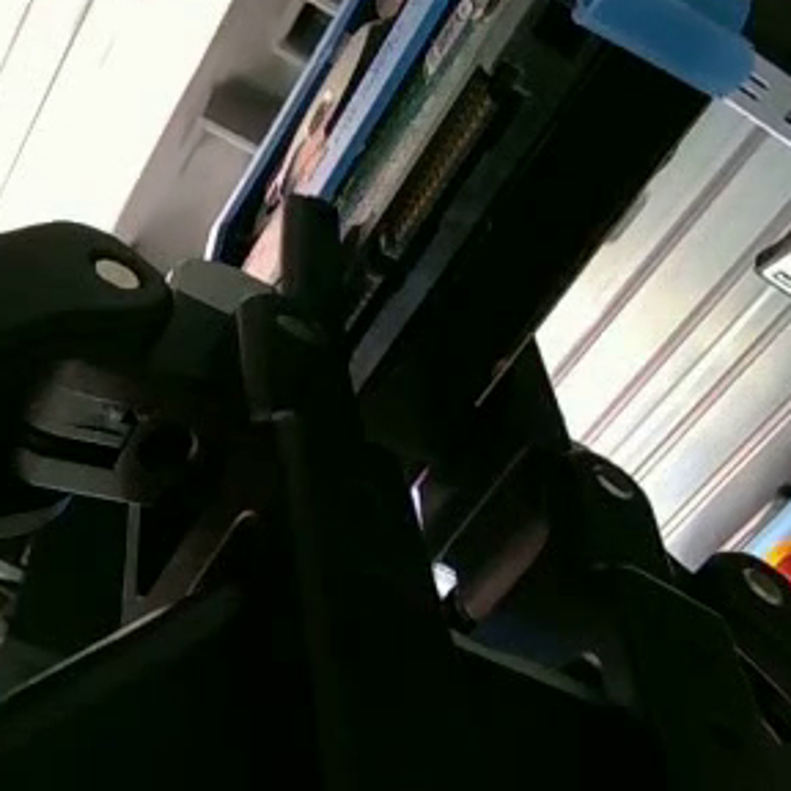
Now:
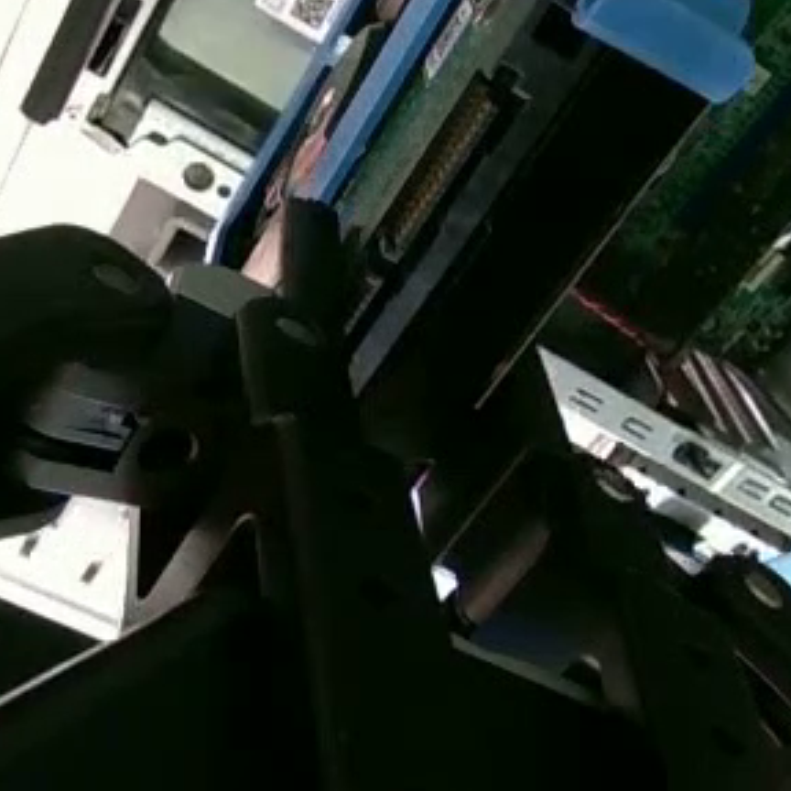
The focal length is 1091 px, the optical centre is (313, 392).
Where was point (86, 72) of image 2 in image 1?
out of view
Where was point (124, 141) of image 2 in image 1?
out of view
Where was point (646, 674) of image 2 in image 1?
on the gripper
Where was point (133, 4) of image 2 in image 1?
out of view
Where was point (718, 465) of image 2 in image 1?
out of view
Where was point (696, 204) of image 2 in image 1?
out of view
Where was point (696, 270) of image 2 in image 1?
out of view
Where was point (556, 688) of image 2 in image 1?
on the gripper
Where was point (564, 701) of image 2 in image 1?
on the gripper
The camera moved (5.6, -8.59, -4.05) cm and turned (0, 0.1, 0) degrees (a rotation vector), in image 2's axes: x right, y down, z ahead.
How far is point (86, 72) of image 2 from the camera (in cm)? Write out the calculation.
Match in image 1: out of view, so can't triangulate
Depth by eye ≈ 32.5 cm
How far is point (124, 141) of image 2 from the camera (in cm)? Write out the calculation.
Match in image 1: out of view, so can't triangulate
Depth by eye ≈ 33.2 cm
